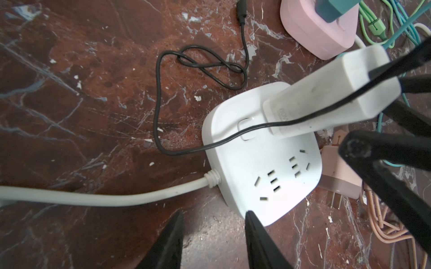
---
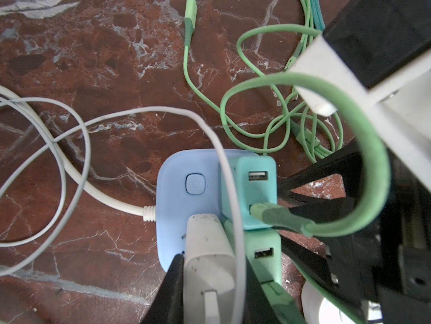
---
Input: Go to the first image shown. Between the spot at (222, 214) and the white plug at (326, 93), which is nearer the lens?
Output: The white plug at (326, 93)
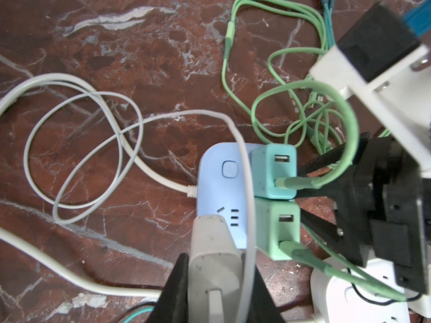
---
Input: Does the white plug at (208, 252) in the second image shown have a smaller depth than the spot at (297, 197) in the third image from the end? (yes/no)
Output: Yes
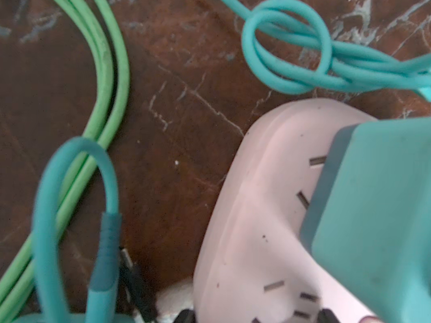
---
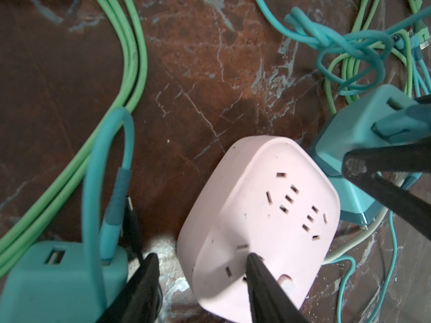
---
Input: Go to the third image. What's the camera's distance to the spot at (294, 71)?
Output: 23.4 centimetres
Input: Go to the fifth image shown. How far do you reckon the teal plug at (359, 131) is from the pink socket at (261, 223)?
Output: 7.6 centimetres
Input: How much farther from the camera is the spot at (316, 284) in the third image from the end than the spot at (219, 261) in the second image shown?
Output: 12.9 centimetres
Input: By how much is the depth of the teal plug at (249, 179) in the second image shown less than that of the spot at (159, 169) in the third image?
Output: 9.3 centimetres
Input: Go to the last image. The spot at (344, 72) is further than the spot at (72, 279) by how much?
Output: 10.0 centimetres
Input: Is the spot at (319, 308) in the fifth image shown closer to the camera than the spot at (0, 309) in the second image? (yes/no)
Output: No
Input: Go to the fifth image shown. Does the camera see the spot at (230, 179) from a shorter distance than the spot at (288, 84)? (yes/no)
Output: Yes
